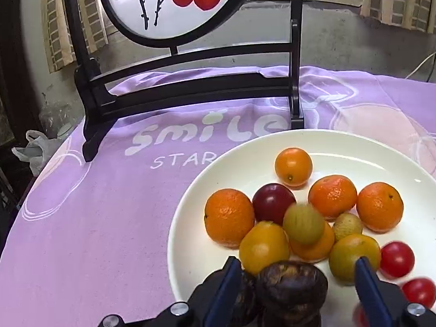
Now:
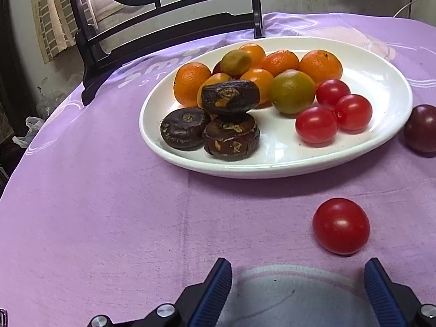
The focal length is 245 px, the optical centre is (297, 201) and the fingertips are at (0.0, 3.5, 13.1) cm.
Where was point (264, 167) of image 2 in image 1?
out of view
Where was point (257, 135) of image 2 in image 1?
out of view
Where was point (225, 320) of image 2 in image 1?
out of view
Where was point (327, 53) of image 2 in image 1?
[391, 190]
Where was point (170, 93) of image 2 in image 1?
[199, 219]
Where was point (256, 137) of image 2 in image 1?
out of view
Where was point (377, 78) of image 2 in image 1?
[433, 215]
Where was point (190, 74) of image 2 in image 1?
[227, 208]
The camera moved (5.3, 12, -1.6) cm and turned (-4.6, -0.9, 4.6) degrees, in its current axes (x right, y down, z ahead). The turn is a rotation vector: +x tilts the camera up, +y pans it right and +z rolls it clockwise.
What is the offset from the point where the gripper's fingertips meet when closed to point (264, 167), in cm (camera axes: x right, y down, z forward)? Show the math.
Same point in image 1: out of view, so can't triangulate
Depth ~ 13.0 cm
Right of the camera = (x - centre x) * depth / focal length = (264 - 297) * 13.0 / 245 = -1.8 cm
Down from the camera = (y - centre y) * depth / focal length = (167 - 201) * 13.0 / 245 = -1.8 cm
Offset = (right, down, depth) - fingertips = (-1.8, -1.8, 13.0) - (0.0, 3.5, 13.1) = (-1.8, -5.3, -0.1) cm
Between the fingers? no
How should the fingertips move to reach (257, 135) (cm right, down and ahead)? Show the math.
Same point in image 1: out of view, so can't triangulate
Depth ~ 17.2 cm
Right of the camera ~ -2.9 cm
Down from the camera ~ -4.8 cm
Offset = (right, down, depth) - fingertips = (-2.9, -4.8, 17.2) - (0.0, 3.5, 13.1) = (-2.9, -8.3, 4.1) cm
Between the fingers? no
